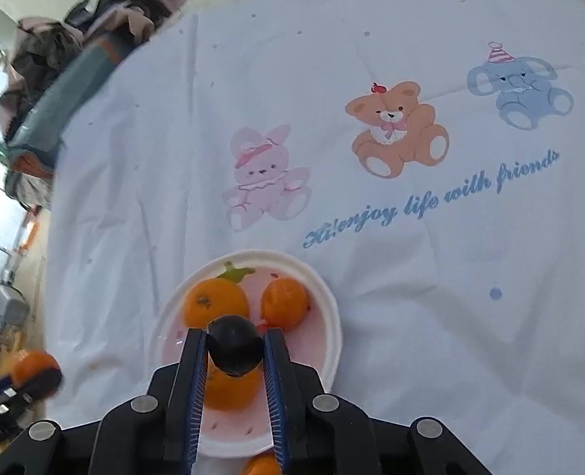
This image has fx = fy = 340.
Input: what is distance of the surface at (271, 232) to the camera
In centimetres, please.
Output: 36.5
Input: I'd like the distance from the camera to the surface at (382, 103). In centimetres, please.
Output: 36.9
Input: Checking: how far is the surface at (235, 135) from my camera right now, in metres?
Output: 0.460
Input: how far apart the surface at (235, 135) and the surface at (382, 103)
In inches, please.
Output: 8.1
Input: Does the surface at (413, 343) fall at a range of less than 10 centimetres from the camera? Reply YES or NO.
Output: NO
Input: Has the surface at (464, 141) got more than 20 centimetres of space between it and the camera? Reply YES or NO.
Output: YES
